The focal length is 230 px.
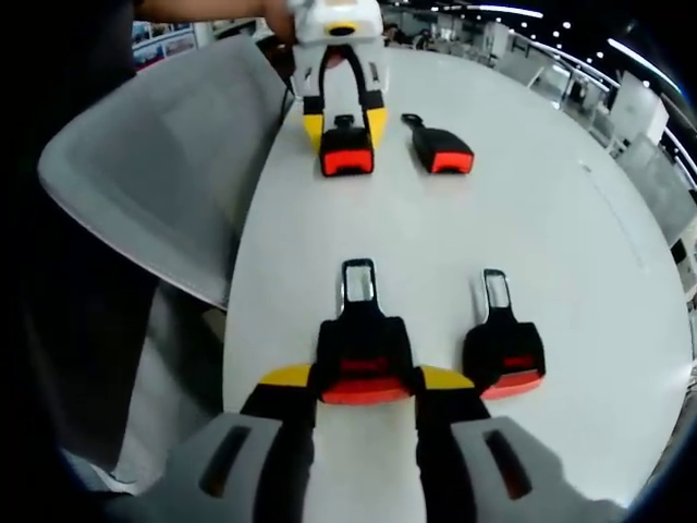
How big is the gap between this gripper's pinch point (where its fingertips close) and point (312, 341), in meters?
0.036

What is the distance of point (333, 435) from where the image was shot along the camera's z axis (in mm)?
107

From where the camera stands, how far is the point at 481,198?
7.80 inches

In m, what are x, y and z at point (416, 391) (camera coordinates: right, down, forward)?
(0.027, 0.056, 0.091)

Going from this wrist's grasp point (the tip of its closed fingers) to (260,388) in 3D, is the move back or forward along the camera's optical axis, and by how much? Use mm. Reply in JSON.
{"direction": "back", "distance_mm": 47}

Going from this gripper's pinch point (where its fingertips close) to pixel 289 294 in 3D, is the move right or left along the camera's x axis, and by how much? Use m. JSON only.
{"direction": "left", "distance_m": 0.049}

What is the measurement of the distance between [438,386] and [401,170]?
7.88 inches

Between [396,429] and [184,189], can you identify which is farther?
[184,189]

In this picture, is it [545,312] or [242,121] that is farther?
[242,121]

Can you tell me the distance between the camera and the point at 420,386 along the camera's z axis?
0.284 feet

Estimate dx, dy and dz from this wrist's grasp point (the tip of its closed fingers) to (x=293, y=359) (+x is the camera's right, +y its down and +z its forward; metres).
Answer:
(-0.042, -0.005, 0.005)

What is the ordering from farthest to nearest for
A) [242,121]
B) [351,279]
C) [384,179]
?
[242,121] → [384,179] → [351,279]

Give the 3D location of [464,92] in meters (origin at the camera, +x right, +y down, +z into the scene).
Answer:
(0.275, -0.443, 0.409)

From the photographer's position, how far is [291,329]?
0.460ft

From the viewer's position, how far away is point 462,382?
8.3 centimetres

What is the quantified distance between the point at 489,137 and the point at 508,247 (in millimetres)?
222

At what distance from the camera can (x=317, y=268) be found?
16.2 cm

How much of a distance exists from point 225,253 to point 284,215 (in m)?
0.063

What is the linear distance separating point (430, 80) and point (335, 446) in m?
0.733

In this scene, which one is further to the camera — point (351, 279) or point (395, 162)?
point (395, 162)

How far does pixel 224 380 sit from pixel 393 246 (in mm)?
154

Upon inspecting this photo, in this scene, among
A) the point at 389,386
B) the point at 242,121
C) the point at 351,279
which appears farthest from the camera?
the point at 242,121

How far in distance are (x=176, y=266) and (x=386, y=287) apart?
14.7 centimetres

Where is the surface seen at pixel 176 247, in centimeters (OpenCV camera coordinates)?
(-12.9, -1.4, 12.9)

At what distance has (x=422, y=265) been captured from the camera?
16.2cm

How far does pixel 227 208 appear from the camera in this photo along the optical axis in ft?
0.654

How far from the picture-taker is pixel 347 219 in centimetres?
18.4
